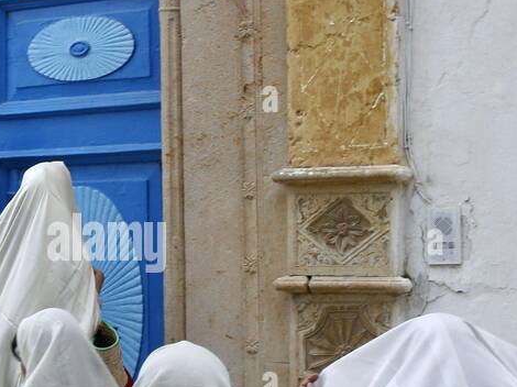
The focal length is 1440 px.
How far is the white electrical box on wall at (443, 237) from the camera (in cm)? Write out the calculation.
Edges: (443, 209), (443, 267)
True size ~ 18.1 cm
Size in the image = 267 - 209 = 58 px
Distance = focal length * true size / size in the image = 1440 * 18.1 / 58 = 449.4 cm
